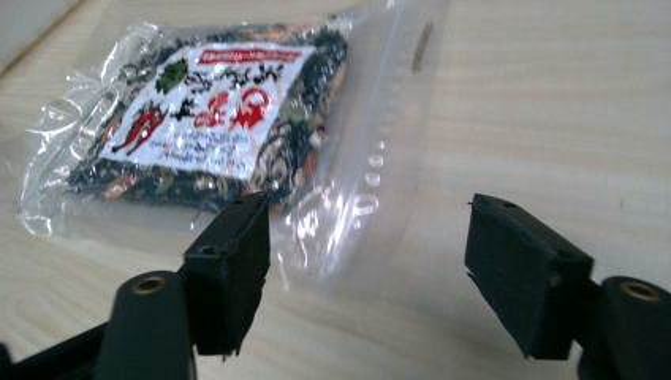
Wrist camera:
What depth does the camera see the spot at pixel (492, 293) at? 8.7 centimeters
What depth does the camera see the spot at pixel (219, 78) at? 21.6 centimeters
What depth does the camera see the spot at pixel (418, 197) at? 15.3 centimeters
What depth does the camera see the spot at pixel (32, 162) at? 25.9 centimeters
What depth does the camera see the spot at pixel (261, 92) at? 19.5 centimeters
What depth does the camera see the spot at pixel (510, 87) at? 16.7 centimeters
